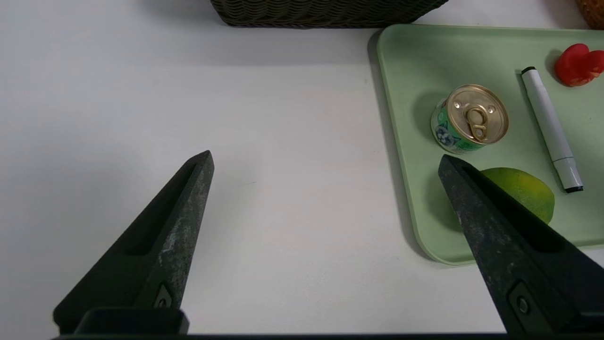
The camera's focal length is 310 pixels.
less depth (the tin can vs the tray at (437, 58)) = the tin can
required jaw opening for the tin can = 7.4 centimetres
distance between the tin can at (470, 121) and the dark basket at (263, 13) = 23.2 centimetres
